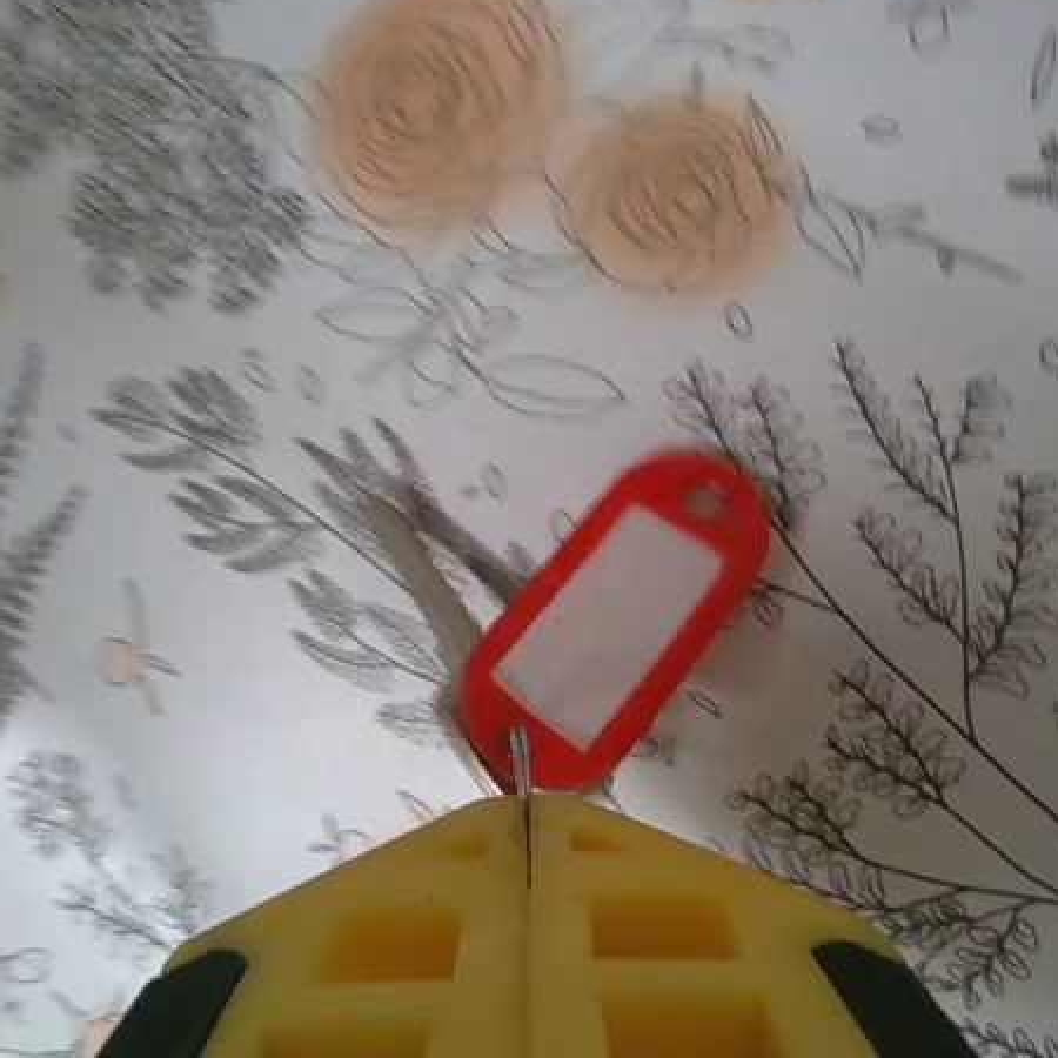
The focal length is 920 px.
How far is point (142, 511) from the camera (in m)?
0.15
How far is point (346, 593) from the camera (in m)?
0.14
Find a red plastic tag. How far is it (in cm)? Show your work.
Pixel: (584, 659)
Opposite edges: (546, 564), (683, 679)
Apparent size = √((683 - 546)² + (679 - 564)²) = 179 px
Real size ≈ 2.2 cm
Distance = focal length × real size / apparent size = 920 × 2.2 / 179 = 11.3 cm
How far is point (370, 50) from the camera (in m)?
0.14
